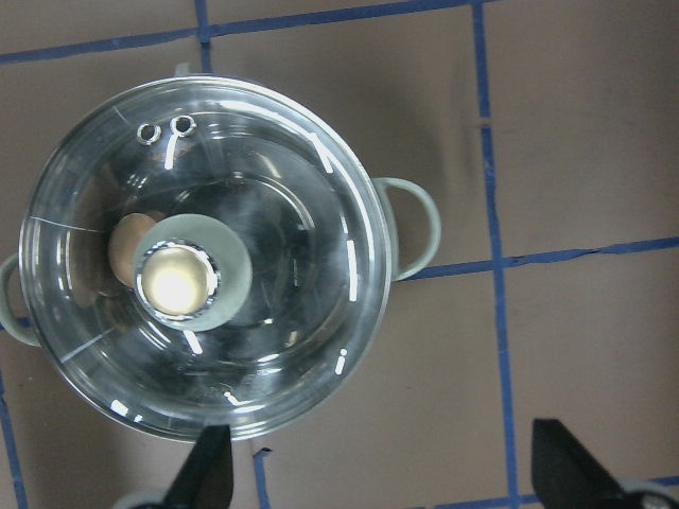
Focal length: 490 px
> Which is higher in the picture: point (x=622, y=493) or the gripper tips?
The gripper tips.
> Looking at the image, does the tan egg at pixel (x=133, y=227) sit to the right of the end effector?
Nope.
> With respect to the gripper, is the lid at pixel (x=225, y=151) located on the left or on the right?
left
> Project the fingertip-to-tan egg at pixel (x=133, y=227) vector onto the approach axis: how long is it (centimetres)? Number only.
22.7
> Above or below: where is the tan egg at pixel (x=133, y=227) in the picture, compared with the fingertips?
Above.
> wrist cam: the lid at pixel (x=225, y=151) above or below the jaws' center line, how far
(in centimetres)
up by 11.3
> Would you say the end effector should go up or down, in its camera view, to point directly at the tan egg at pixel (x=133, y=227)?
up
